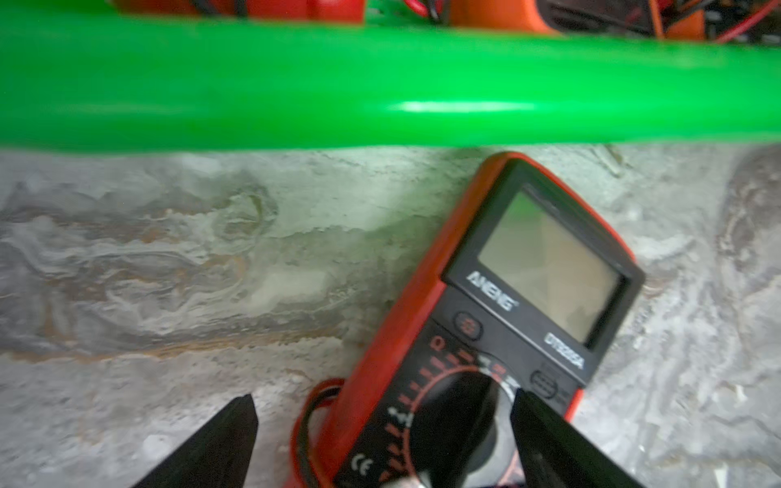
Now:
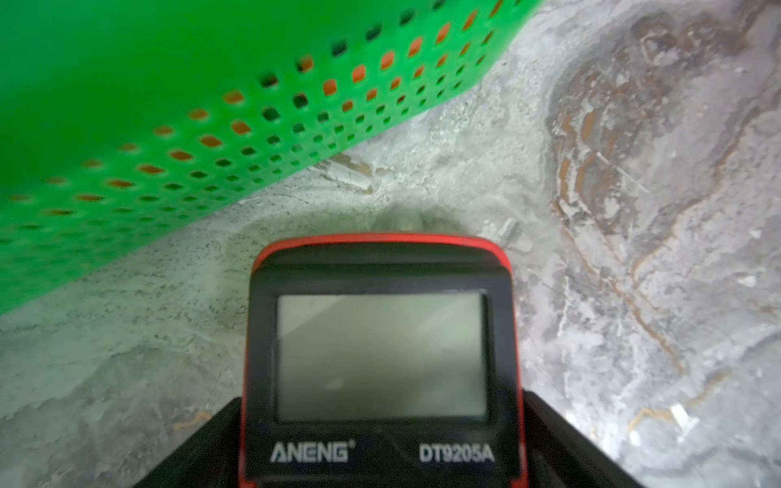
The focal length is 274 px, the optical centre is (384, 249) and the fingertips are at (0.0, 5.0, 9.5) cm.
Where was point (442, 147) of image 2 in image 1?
[668, 168]
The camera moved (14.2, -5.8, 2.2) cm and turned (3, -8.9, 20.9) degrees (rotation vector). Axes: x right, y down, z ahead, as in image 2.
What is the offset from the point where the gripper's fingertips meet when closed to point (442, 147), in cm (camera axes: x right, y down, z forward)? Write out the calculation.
In image 1: (668, 168)
Lens distortion: small
Corrected for the turn = (668, 168) rotated by (-3, 8.9, -20.9) degrees = (706, 51)
Parallax in x = 706 - 442 = 264 px
Pixels from centre = 706 - 384 = 322 px
Depth = (focal length × move right - pixels from centre × move ahead) / parallax = (274 × 14.2 - 322 × 2.2) / 264 = (3890.8 - 708.4) / 264 = 3182.4 / 264 = 12.1 cm
Right of the camera ≈ 2.6 cm
Down from the camera ≈ -4.2 cm
From the fingertips = (right, down, depth) - fingertips = (2.6, -4.2, 12.1) - (0.0, 5.0, 9.5) = (2.6, -9.2, 2.6) cm
Between the fingers? no
